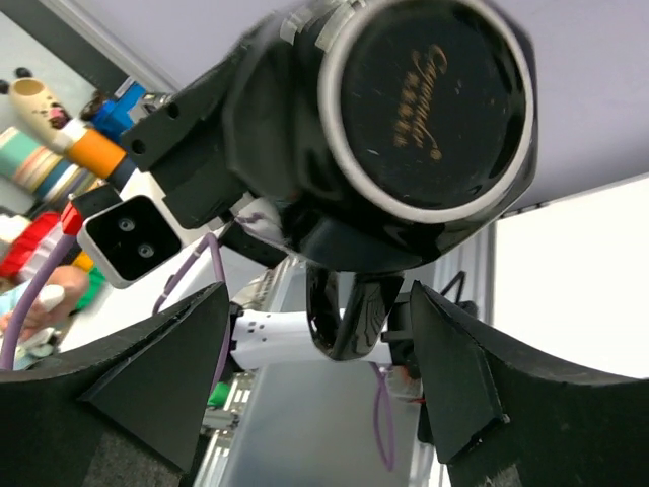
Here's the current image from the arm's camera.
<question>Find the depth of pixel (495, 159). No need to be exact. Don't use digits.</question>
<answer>Eight centimetres</answer>
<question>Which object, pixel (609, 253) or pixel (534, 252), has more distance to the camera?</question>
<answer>Pixel (534, 252)</answer>
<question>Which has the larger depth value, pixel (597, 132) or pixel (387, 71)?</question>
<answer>Pixel (597, 132)</answer>
